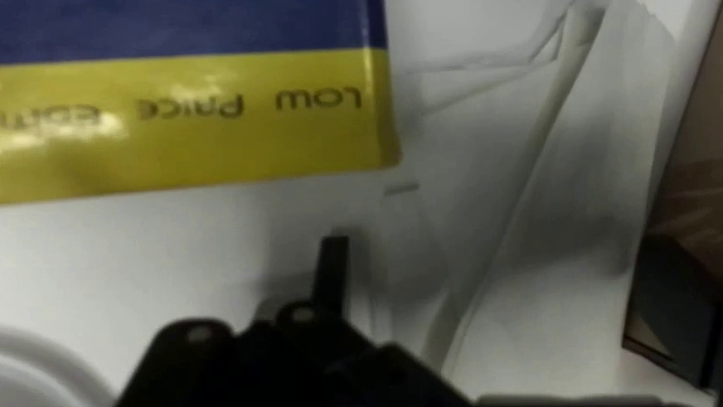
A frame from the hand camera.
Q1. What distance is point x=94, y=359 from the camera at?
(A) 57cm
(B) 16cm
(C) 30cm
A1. B

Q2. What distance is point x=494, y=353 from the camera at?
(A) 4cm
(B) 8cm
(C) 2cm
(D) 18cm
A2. D

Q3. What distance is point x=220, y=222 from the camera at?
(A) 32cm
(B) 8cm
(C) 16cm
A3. C

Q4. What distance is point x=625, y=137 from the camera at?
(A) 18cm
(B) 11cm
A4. A

